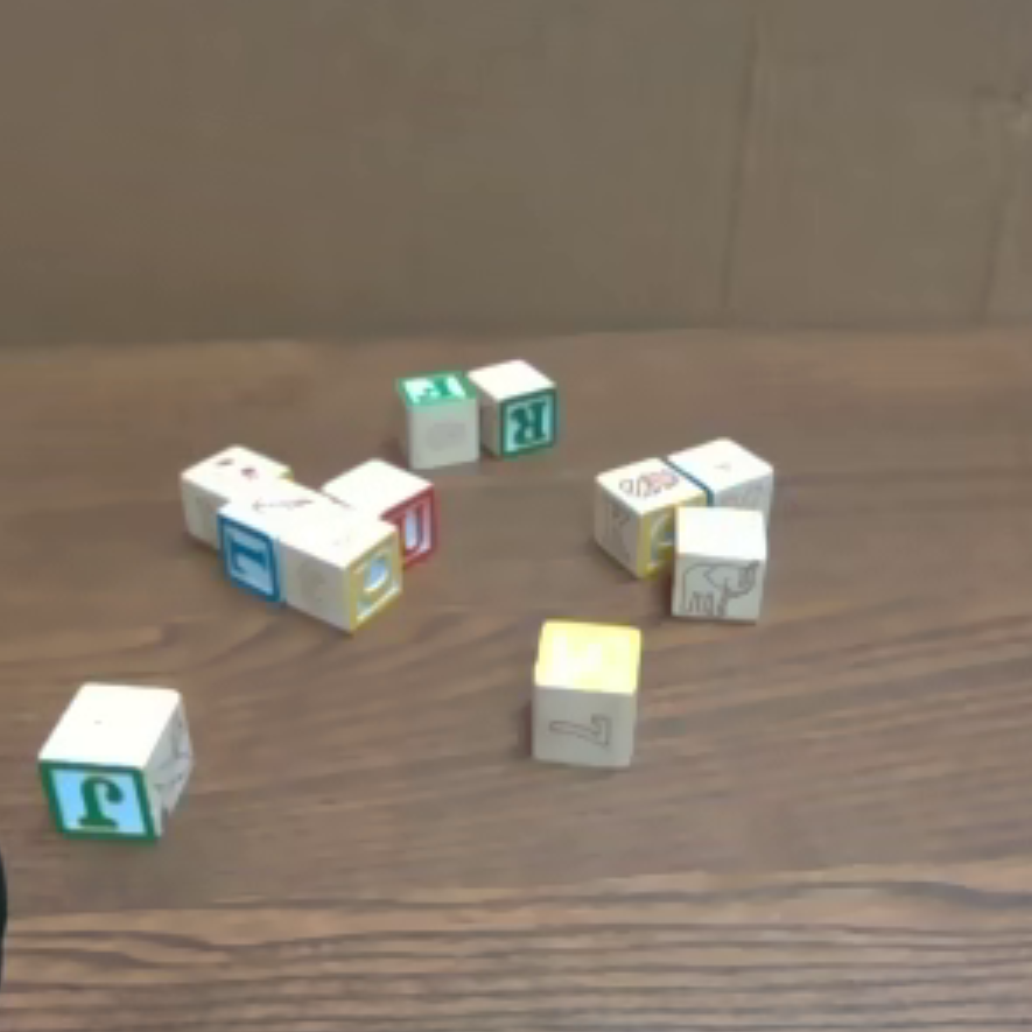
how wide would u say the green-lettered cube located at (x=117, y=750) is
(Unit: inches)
1.6in, roughly.
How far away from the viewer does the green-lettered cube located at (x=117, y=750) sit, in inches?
11.9in, roughly.
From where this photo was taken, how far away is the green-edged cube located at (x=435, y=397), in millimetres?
It's roughly 482mm from the lens.
